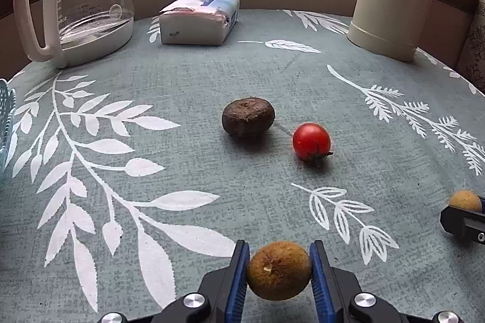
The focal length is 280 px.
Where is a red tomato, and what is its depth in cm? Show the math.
Position in the image: (312, 141)
Edges: (306, 122), (316, 159)
Size in the image = √((316 − 306)² + (159 − 122)²) = 38 px
Real size ≈ 2.7 cm
Depth = focal length × real size ÷ size in the image = 280 × 2.7 ÷ 38 = 19.9 cm
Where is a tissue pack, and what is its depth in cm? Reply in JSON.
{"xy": [200, 19], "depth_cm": 30.6}
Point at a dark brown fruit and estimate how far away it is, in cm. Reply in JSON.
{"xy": [248, 116], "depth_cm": 19.0}
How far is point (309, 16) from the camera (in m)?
0.461
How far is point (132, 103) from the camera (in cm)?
22.3
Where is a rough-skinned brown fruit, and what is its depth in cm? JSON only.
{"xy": [278, 270], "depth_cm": 10.3}
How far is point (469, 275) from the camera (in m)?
0.143
